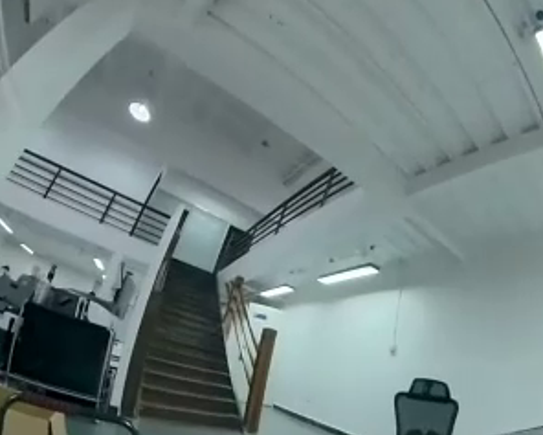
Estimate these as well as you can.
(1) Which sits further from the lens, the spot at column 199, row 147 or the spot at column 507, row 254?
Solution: The spot at column 199, row 147
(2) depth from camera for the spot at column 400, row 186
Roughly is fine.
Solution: Roughly 8 feet
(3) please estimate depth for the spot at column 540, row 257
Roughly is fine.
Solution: Roughly 6 feet
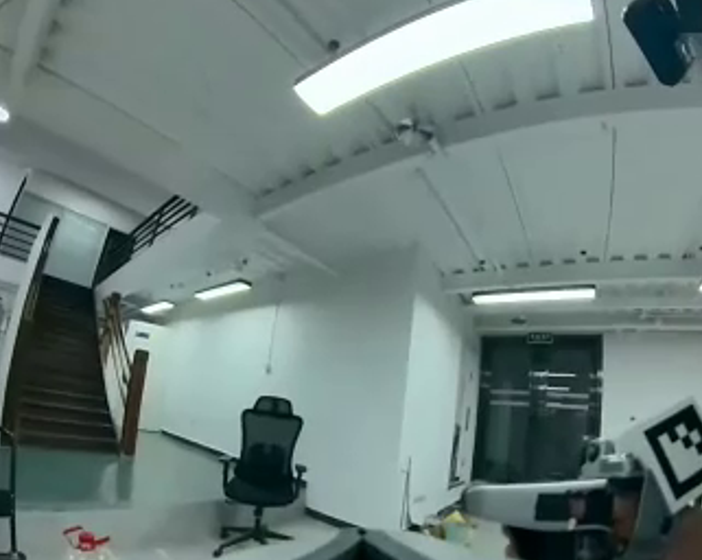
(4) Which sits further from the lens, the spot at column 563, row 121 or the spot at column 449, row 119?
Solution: The spot at column 449, row 119
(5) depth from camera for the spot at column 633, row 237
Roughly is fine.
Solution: Roughly 8 feet
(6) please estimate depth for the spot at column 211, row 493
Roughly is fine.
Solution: Roughly 8 feet
